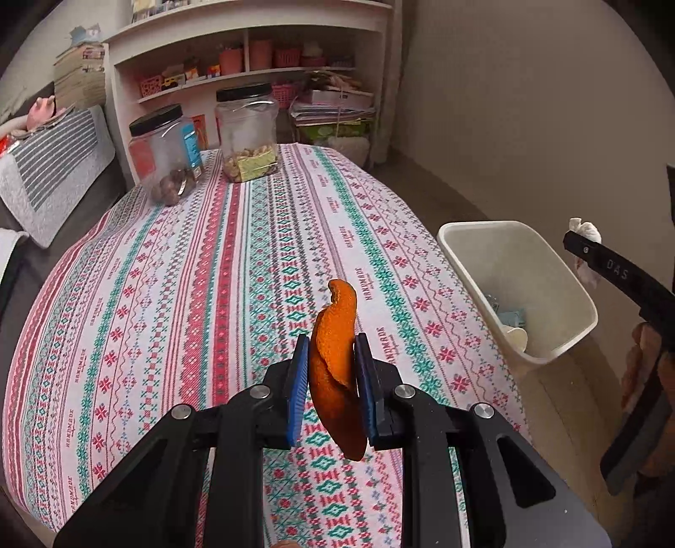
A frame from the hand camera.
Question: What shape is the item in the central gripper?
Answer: long, curved and tapered

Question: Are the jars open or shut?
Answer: shut, with black lids

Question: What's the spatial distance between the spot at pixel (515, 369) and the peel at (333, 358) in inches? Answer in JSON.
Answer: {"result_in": 8.3}

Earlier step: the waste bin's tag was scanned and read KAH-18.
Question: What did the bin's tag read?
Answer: KAH-18

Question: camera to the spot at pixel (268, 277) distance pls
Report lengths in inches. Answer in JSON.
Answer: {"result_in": 9.9}

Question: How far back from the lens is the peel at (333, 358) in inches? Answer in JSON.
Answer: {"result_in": 4.0}

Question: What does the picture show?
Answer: A black gripper holds a piece of orange peel above a table with a patterned cloth, with two jars at the far end, a white bin to the right and shelves behind.

